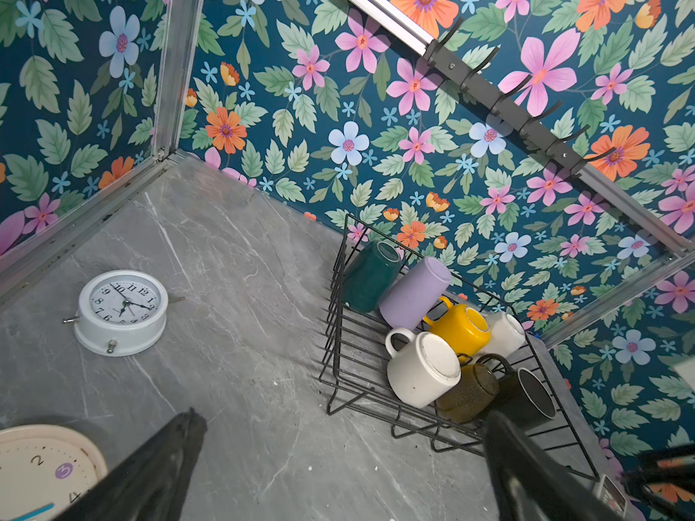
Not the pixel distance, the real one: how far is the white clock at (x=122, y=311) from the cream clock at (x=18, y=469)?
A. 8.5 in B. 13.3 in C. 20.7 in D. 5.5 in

D. 5.5 in

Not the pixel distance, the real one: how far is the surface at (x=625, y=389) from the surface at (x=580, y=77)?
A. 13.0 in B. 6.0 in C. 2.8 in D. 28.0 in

D. 28.0 in

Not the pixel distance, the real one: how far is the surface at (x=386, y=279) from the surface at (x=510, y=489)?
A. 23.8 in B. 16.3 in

B. 16.3 in

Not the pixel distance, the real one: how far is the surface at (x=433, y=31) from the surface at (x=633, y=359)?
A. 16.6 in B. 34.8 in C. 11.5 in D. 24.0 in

B. 34.8 in

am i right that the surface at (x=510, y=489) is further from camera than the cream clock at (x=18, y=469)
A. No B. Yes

A. No

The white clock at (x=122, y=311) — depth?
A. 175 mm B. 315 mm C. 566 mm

B. 315 mm

